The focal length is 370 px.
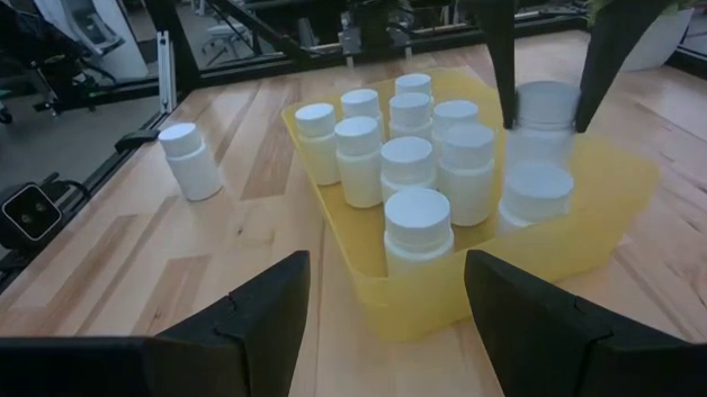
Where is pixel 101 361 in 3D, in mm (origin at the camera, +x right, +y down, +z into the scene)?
(-24, 16, 34)

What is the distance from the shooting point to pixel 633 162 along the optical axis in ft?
0.712

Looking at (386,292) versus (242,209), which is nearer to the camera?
(386,292)

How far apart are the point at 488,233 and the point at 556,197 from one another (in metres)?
0.086

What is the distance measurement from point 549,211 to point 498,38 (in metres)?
0.101

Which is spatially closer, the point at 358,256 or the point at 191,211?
the point at 358,256

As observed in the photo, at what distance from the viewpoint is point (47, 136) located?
62.9 cm

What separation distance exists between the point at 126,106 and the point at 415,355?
28.65 inches

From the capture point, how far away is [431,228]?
0.189 meters

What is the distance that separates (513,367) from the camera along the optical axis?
3.10 inches

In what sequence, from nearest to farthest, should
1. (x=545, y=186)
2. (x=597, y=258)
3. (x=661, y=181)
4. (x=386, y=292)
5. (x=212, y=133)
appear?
(x=386, y=292) < (x=545, y=186) < (x=597, y=258) < (x=661, y=181) < (x=212, y=133)

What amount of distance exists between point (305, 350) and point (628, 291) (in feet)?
0.663

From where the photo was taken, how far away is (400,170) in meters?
0.246

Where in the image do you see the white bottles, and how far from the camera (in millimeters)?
(418, 225), 189 millimeters

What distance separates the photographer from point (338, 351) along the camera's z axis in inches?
8.59

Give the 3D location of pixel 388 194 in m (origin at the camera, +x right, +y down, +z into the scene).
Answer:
(0.025, -0.003, 0.262)

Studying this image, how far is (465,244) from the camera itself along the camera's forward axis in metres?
0.270

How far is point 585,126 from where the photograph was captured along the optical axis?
207mm
